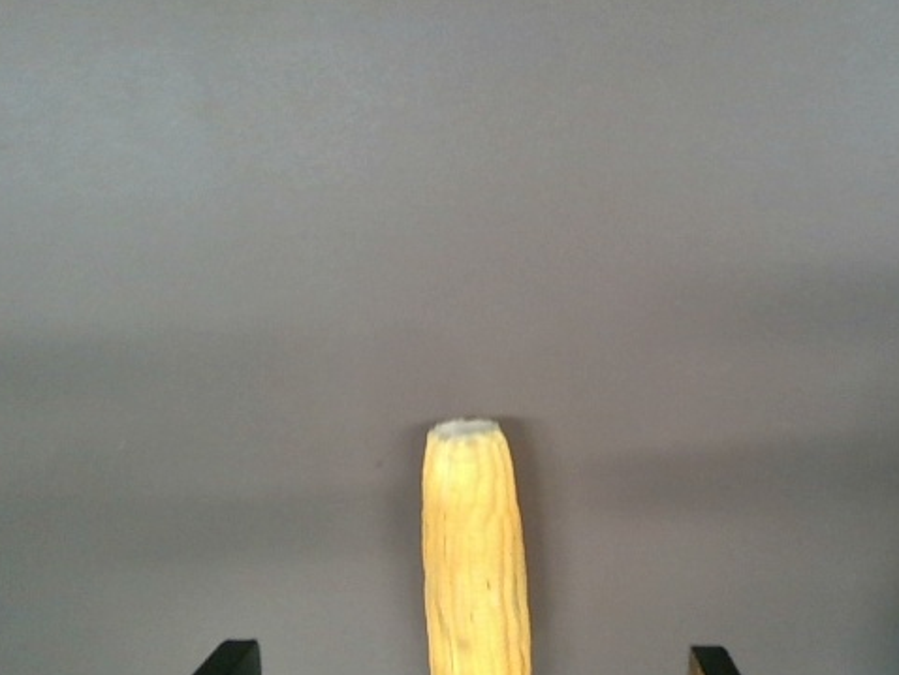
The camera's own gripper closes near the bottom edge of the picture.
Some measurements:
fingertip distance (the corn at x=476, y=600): 7 inches
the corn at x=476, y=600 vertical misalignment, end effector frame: down: 2 inches
